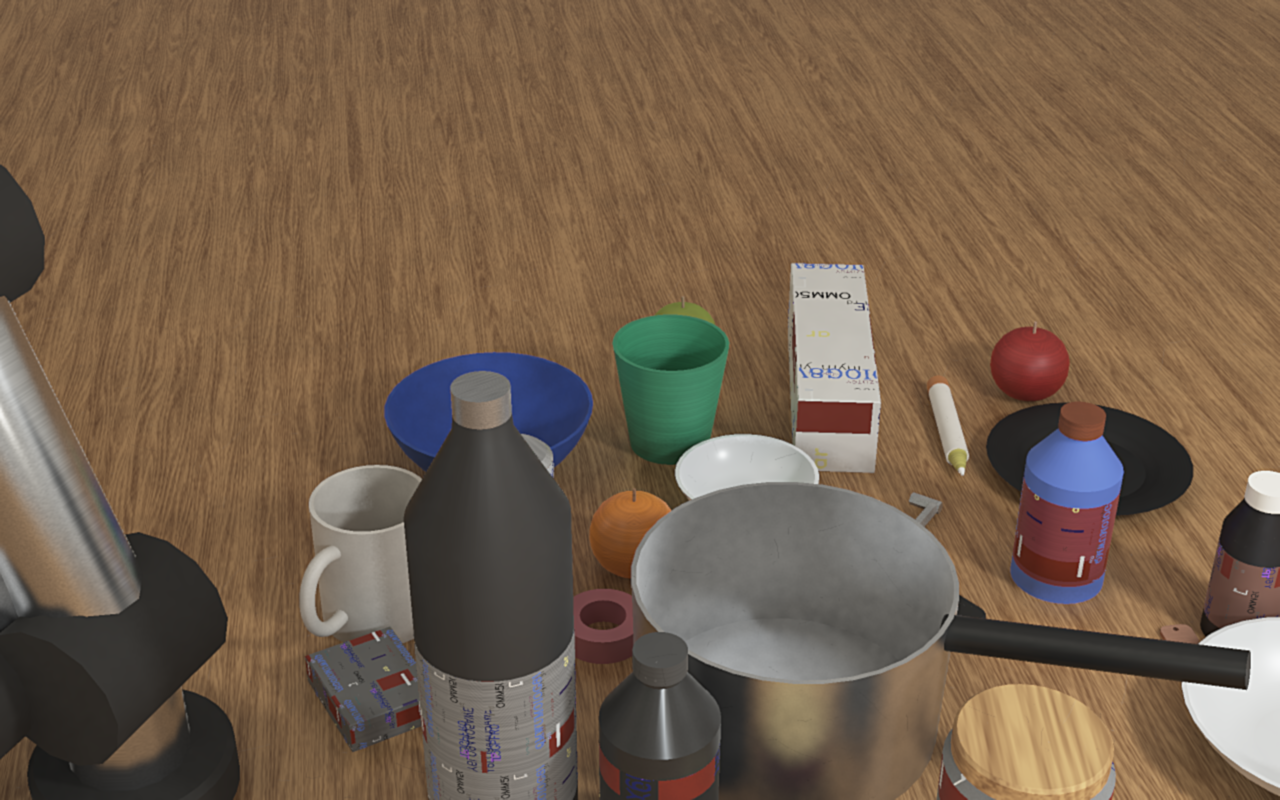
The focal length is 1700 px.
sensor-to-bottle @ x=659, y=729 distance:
0.91 meters
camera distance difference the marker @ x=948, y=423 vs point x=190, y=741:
0.34 meters
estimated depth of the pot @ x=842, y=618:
1.17 meters
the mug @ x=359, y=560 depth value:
1.12 meters
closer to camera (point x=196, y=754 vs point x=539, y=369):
point x=196, y=754
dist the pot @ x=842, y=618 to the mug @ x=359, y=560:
0.33 meters
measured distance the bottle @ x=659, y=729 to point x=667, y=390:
0.43 meters
